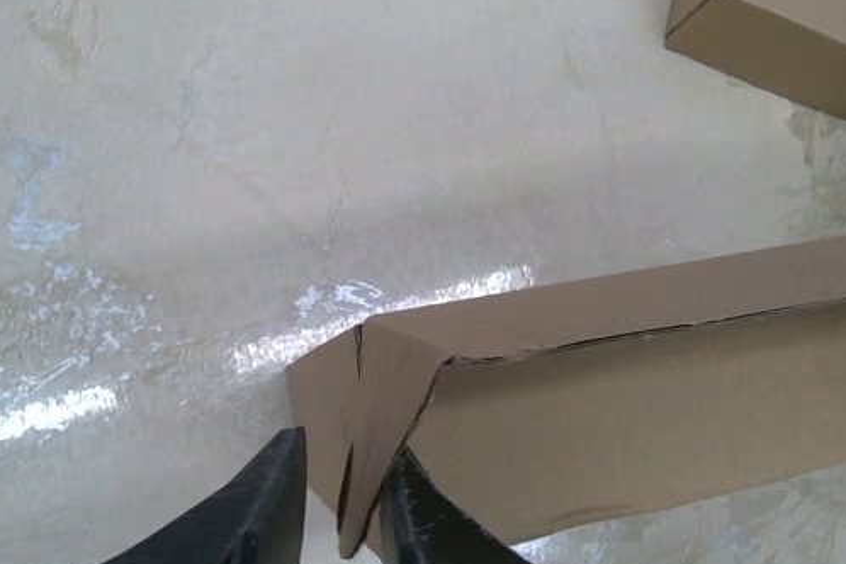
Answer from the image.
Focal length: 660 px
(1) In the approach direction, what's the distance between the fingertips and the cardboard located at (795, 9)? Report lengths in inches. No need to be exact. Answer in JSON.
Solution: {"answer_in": 12}
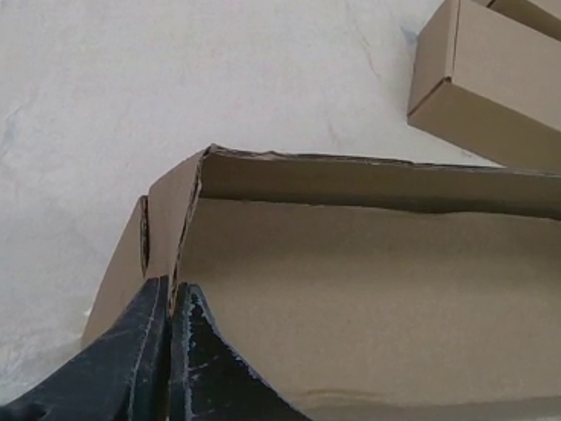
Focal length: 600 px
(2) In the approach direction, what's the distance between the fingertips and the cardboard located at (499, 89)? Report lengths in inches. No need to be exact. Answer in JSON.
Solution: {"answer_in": 10}
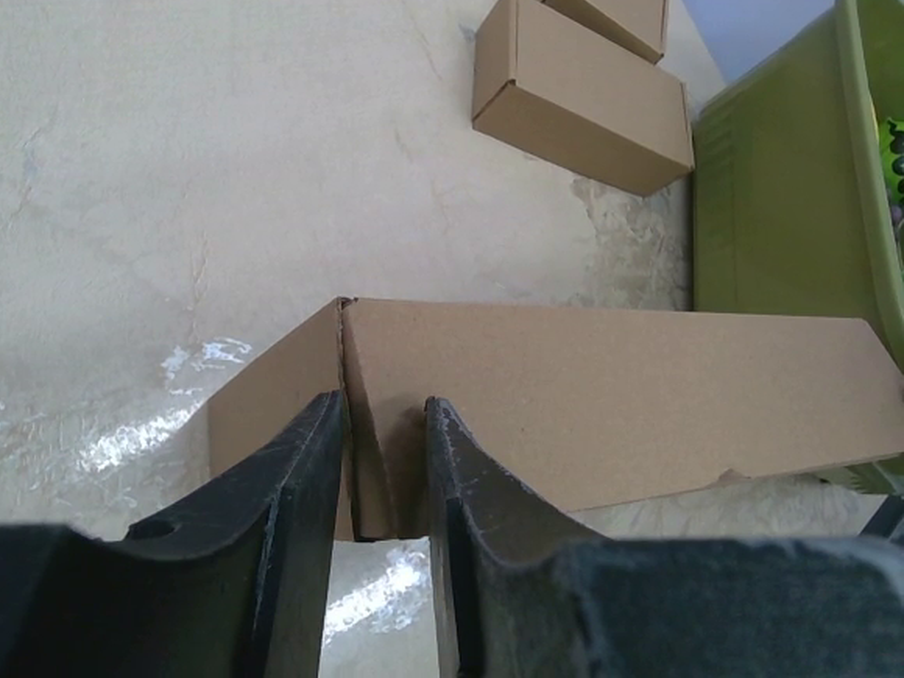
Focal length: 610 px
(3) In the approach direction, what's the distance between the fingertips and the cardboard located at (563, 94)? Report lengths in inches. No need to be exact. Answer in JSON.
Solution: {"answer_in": 13}
